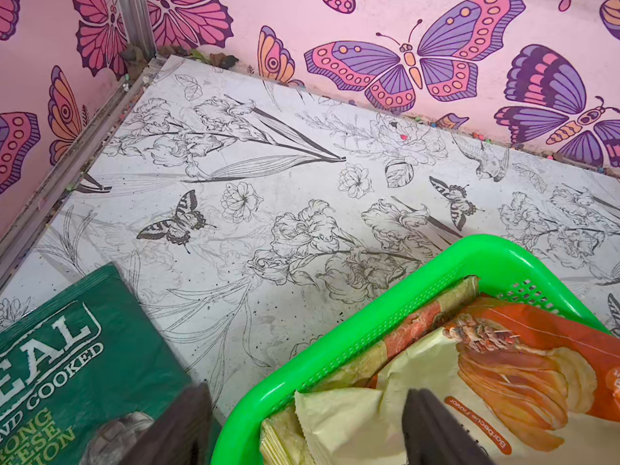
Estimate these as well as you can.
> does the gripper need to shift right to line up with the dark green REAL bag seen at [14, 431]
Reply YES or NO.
NO.
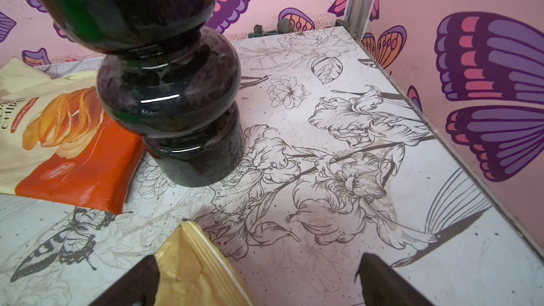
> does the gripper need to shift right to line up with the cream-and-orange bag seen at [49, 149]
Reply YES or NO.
NO.
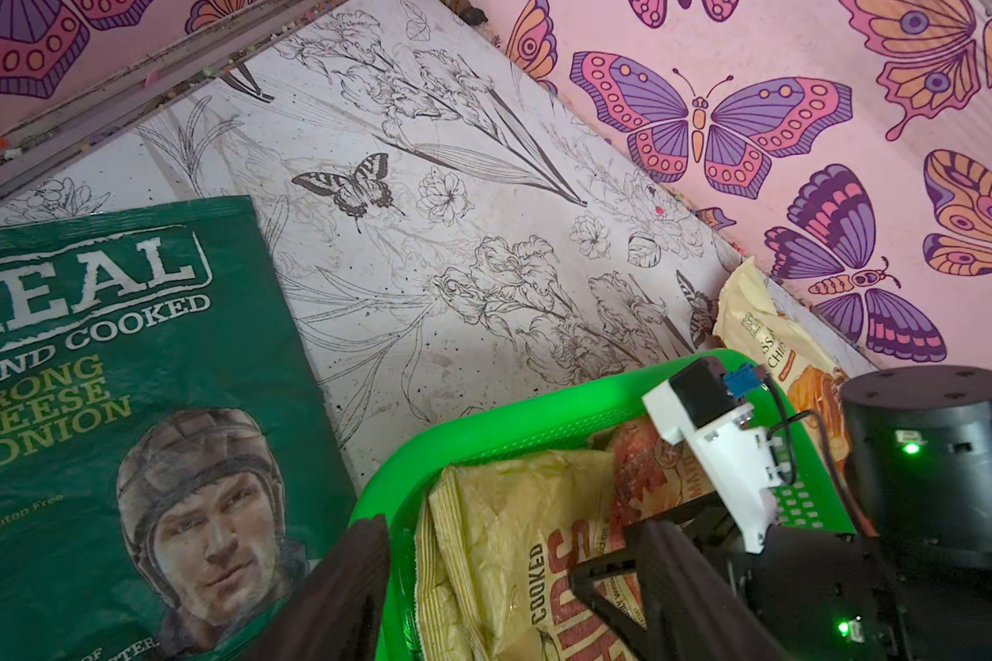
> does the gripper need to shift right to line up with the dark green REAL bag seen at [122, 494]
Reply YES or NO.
NO.
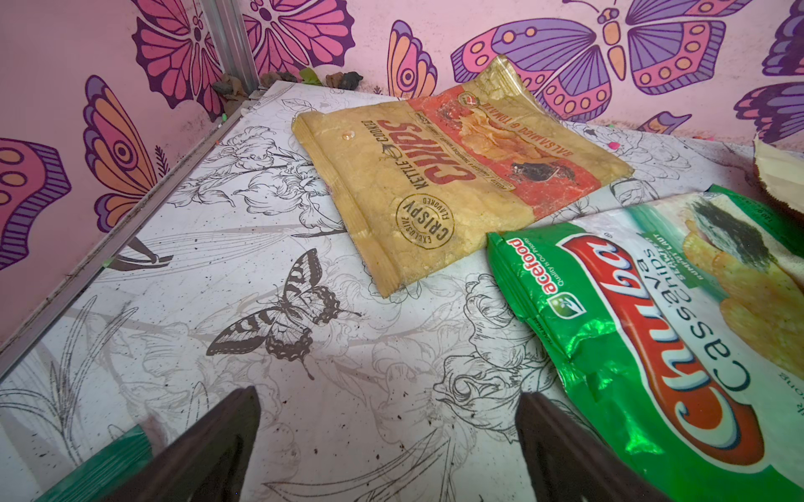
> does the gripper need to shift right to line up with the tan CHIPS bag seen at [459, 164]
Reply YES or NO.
YES.
